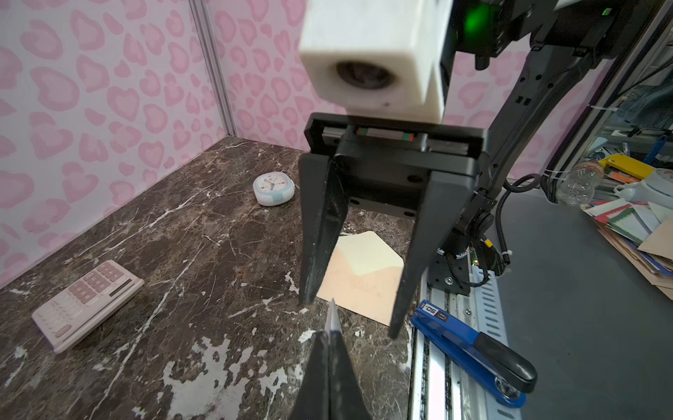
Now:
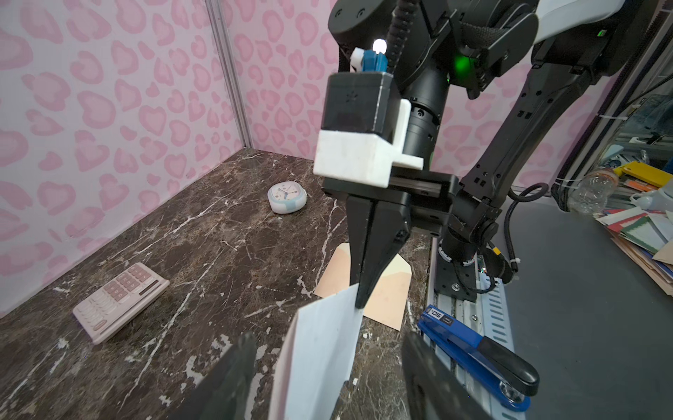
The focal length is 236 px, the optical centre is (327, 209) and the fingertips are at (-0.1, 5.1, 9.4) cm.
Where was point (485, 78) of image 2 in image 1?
[502, 39]
